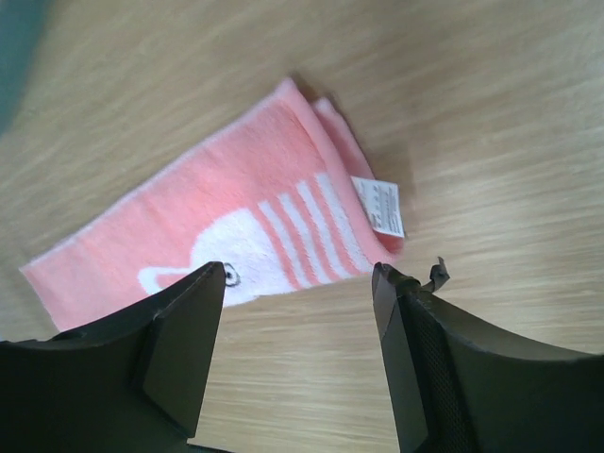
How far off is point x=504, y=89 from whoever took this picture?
17 centimetres
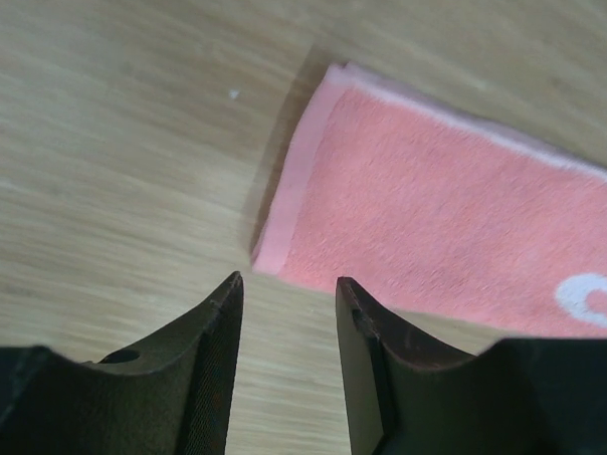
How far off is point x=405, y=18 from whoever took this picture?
18 centimetres
